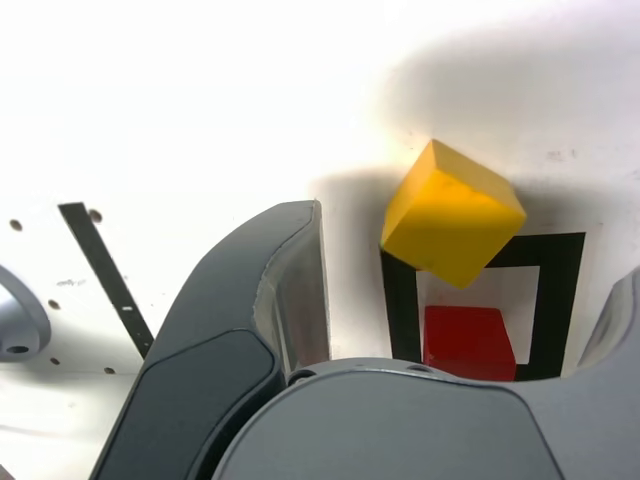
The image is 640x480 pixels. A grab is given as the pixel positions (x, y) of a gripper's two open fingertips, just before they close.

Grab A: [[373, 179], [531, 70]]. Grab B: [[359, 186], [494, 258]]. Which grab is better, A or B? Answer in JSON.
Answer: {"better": "B", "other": "slips"}

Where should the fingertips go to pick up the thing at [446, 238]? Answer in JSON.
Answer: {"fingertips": [[354, 185], [537, 218]]}

